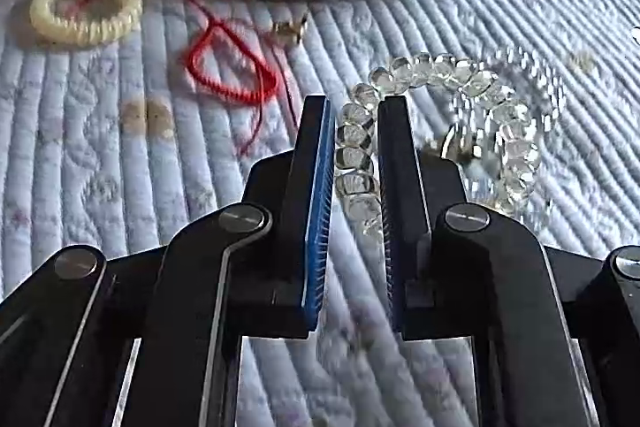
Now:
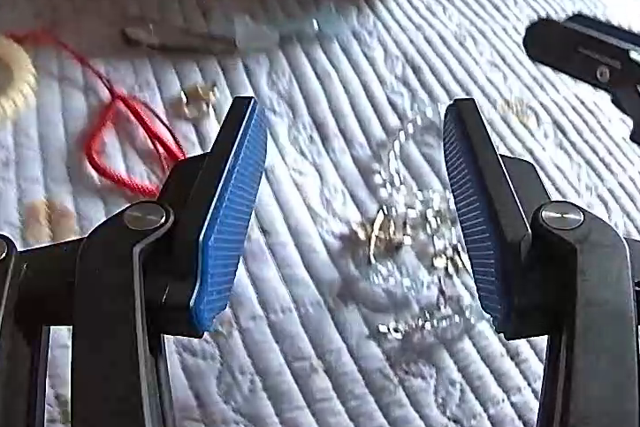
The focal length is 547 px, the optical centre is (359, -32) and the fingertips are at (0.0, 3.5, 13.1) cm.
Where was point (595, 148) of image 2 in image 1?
out of view
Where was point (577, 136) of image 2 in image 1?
[638, 88]
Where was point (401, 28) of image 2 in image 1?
out of view
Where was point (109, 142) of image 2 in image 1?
[207, 59]
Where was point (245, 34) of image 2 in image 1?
out of view
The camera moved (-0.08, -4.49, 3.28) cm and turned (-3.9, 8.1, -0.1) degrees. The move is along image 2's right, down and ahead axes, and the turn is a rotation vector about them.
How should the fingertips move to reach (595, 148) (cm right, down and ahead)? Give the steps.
Same point in image 1: out of view, so can't triangulate
Estimated depth: about 28.1 cm
Right of the camera: about 13.5 cm
Down from the camera: about 10.3 cm
From the fingertips = (right, down, depth) - fingertips = (13.5, 10.3, 28.1) - (0.0, 3.5, 13.1) = (13.5, 6.8, 15.0) cm
Would closing now pinch that exact spot? no
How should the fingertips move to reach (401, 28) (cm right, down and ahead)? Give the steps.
Same point in image 1: out of view, so can't triangulate
Estimated depth: about 32.1 cm
Right of the camera = (x - centre x) * depth / focal length = (401 - 359) * 32.1 / 547 = 2.5 cm
Down from the camera = (y - centre y) * depth / focal length = (28 - (-32)) * 32.1 / 547 = 3.5 cm
From the fingertips = (right, down, depth) - fingertips = (2.5, 3.5, 32.1) - (0.0, 3.5, 13.1) = (2.5, 0.0, 19.0) cm
Would closing now pinch that exact spot? no
